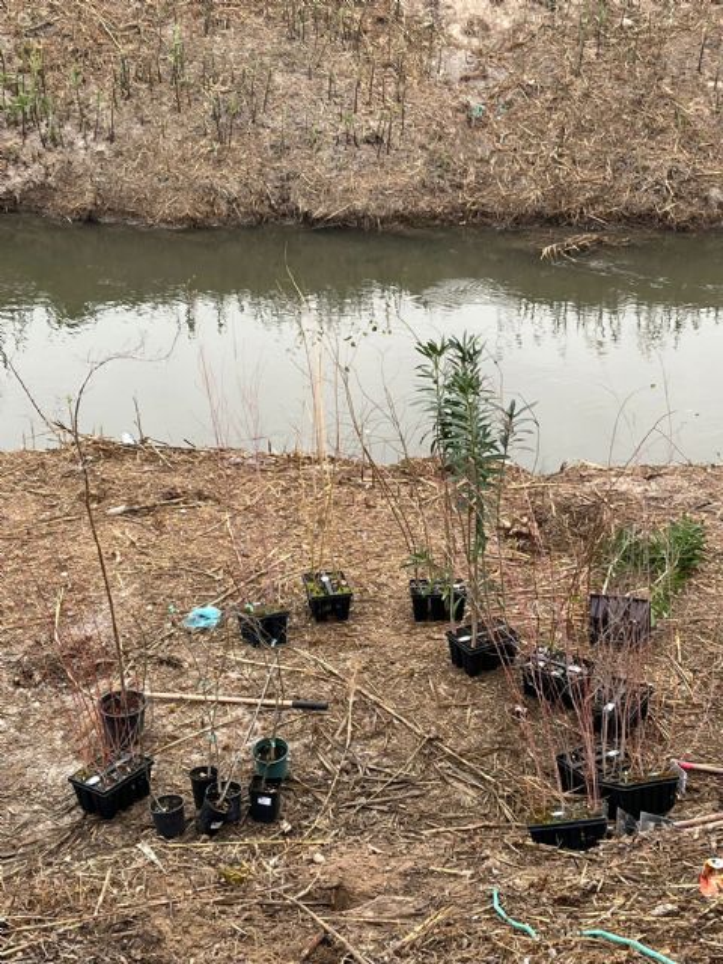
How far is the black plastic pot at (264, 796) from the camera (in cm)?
334.6
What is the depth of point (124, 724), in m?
3.645
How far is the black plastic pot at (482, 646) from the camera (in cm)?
411.7
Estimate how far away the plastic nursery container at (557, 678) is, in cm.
386.5
